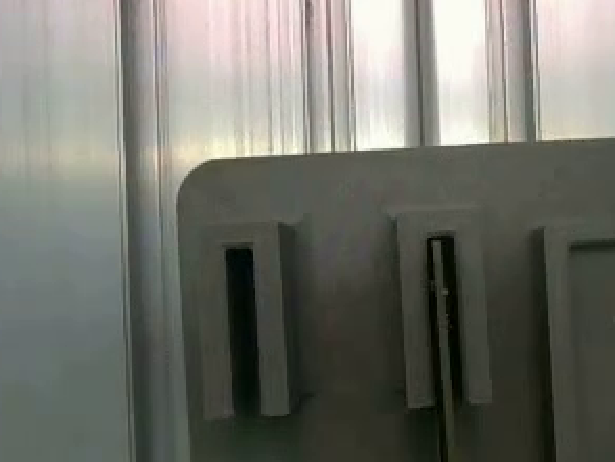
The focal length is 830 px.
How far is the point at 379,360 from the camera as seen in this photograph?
0.552ft

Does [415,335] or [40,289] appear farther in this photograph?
[40,289]

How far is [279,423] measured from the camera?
17.0 centimetres

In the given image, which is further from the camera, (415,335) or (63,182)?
(63,182)

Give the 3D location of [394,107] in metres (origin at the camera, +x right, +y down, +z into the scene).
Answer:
(0.019, -0.027, 0.179)

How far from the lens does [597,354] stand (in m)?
0.157

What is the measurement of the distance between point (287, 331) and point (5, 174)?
76 mm

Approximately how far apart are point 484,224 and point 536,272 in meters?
0.014

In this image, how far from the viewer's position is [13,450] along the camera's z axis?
18.3cm

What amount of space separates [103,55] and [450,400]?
10.4 centimetres

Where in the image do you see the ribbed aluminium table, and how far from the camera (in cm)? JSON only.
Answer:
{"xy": [51, 164], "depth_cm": 18.6}

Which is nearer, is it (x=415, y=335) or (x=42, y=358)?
(x=415, y=335)

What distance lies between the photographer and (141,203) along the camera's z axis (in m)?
0.184

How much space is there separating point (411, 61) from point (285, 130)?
31 mm

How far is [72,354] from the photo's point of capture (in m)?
0.183

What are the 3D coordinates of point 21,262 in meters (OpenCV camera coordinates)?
(-0.061, 0.007, 0.185)

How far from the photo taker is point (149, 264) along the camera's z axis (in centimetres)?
18.3

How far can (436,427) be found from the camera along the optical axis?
0.544 feet
